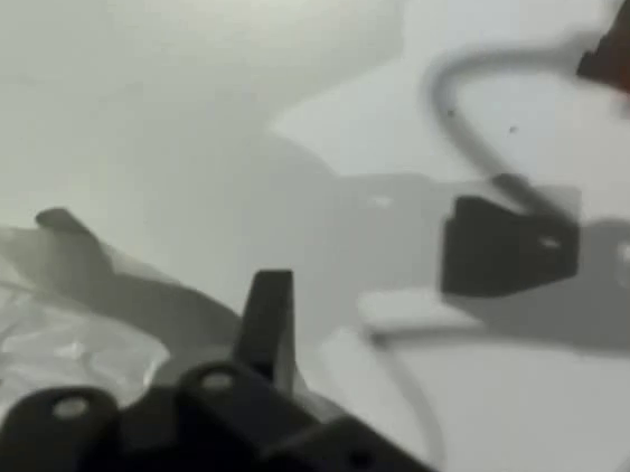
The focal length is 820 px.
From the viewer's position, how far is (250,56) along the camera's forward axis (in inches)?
10.23

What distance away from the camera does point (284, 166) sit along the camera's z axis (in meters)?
0.269

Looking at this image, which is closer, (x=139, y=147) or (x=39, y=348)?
(x=39, y=348)

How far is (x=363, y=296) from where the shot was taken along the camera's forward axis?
27.8 centimetres

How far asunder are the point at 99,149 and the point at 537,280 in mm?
152

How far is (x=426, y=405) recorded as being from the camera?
285 millimetres

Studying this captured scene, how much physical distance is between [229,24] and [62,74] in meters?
0.061

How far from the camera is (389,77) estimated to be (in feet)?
0.828

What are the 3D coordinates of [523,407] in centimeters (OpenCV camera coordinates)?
(7.1, 5.8, 27.8)

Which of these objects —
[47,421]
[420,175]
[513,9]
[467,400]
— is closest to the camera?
[47,421]

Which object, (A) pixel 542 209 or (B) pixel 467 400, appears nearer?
(A) pixel 542 209

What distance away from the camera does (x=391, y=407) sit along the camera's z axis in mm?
289

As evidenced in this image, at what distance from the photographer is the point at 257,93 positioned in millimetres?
263

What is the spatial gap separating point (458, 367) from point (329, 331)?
4.5cm

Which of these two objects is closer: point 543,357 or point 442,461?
point 543,357

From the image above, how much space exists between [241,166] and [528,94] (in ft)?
0.314

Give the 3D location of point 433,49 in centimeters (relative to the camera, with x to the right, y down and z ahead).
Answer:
(3.6, -5.7, 24.7)

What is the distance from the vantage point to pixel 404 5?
9.63 inches

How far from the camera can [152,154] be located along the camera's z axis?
0.911 ft

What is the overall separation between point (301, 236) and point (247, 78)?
0.055 meters

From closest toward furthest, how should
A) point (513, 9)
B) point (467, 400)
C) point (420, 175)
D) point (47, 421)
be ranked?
point (47, 421) < point (513, 9) < point (420, 175) < point (467, 400)

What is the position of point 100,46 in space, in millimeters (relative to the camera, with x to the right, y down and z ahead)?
(-70, -62, 269)

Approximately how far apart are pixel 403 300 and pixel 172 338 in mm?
85
